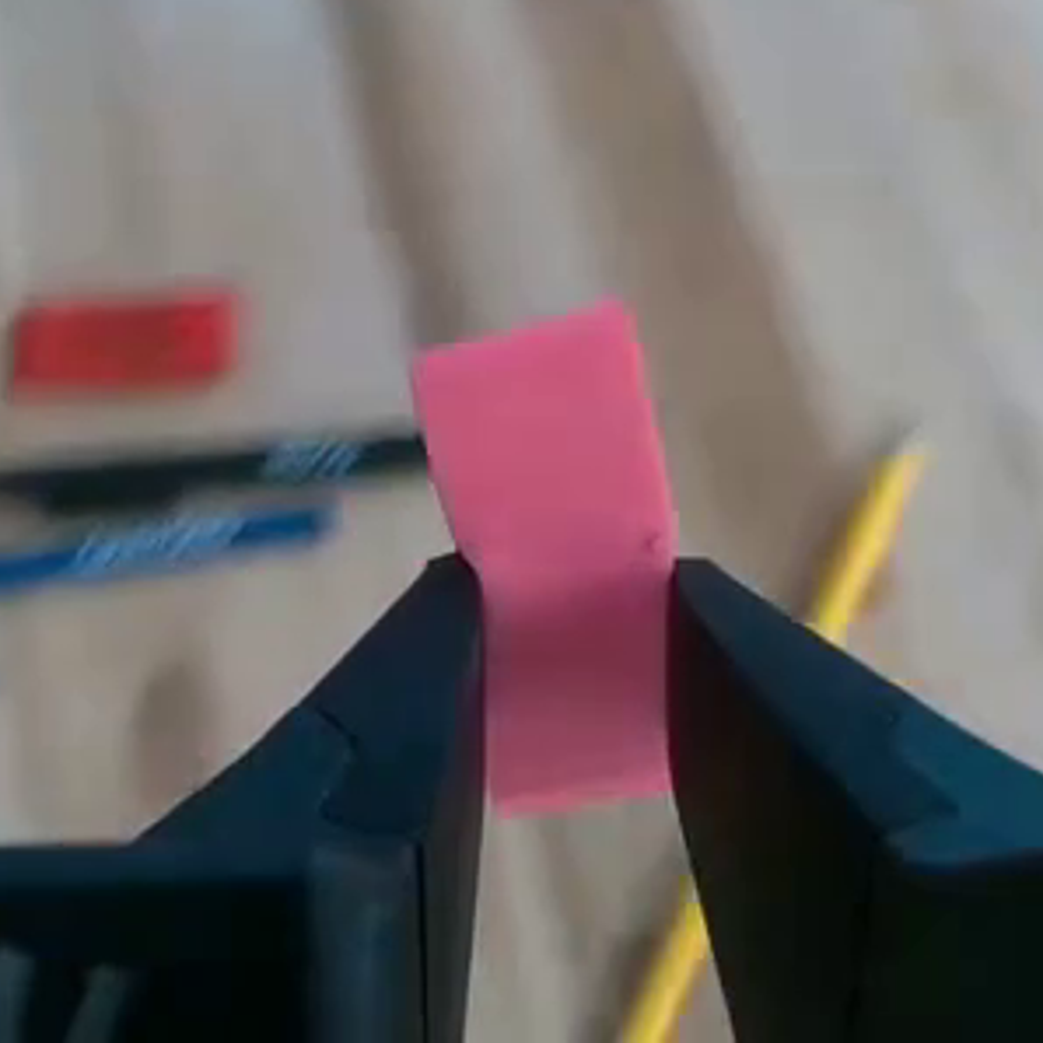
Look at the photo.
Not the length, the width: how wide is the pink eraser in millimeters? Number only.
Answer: 17
